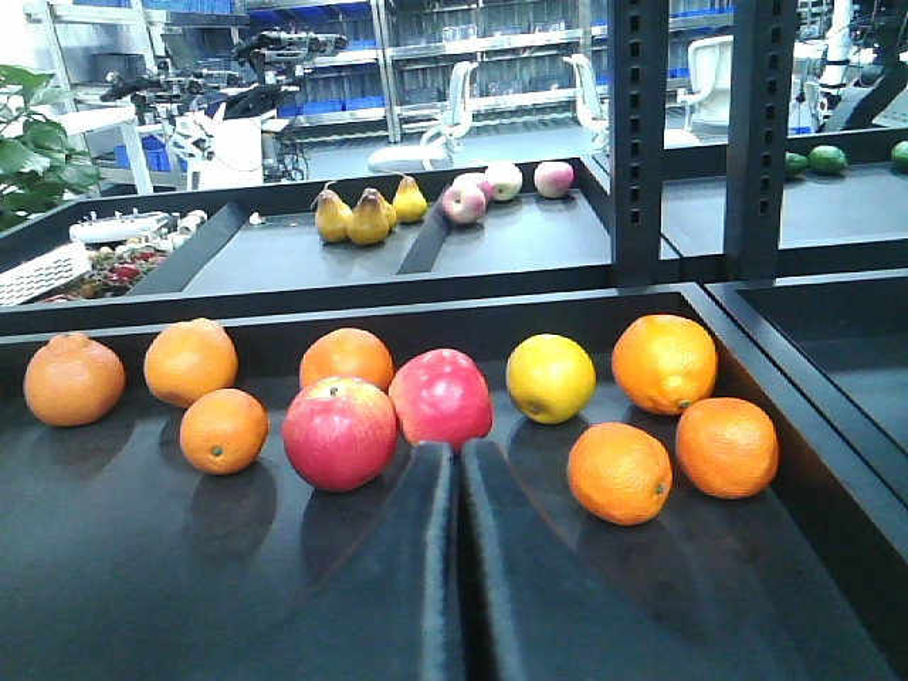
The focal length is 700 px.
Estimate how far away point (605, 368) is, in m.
0.776
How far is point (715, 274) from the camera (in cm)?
87.5
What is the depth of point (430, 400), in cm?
59.5
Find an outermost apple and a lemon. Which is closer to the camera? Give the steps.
Outermost apple: at (338, 432), depth ≈ 56.8 cm
Lemon: at (549, 375), depth ≈ 64.0 cm
Depths: 56.8 < 64.0
Closer: outermost apple
